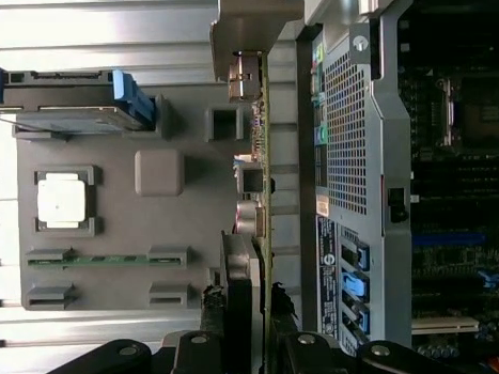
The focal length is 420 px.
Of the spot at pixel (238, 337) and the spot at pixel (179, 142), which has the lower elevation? It's the spot at pixel (179, 142).
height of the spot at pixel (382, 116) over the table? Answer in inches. It's 6.4 in up.
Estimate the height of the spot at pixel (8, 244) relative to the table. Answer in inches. It's 0.0 in up.
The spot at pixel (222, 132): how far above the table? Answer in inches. Its height is 1.1 in.
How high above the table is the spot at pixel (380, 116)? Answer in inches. It's 6.4 in up.
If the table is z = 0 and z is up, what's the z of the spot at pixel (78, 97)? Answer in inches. Its height is 6.1 in.
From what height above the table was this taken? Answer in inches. It's 15.9 in up.
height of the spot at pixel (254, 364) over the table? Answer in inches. Its height is 10.7 in.
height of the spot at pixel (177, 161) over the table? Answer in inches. It's 5.7 in up.
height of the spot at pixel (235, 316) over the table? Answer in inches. It's 10.7 in up.
